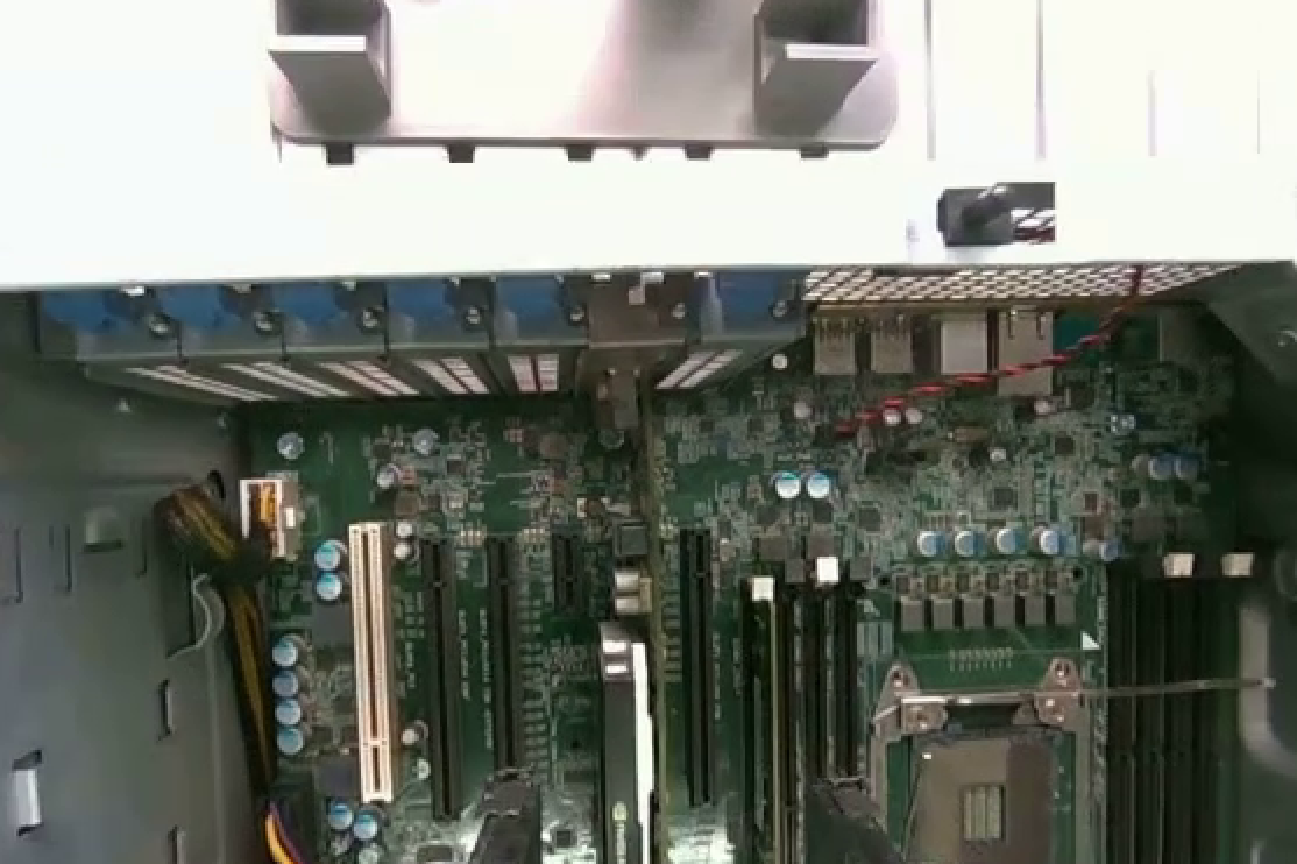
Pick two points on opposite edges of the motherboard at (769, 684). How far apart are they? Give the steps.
Actual size ≈ 27.0 cm
Edge pixels: (280, 752), (1106, 639)
Size in pixels = √((1106 − 280)² + (752 − 639)²) = 834 px
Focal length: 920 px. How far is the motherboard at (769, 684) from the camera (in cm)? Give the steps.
Distance from the camera = focal length × actual size / size in pixels = 920 × 27.0 / 834 = 29.8 cm
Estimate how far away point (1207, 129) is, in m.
0.317
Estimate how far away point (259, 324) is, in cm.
17.6
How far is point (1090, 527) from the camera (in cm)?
30.2
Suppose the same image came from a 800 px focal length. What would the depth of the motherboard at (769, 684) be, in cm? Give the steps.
Distance from the camera = focal length × actual size / size in pixels = 800 × 27.0 / 834 = 25.9 cm
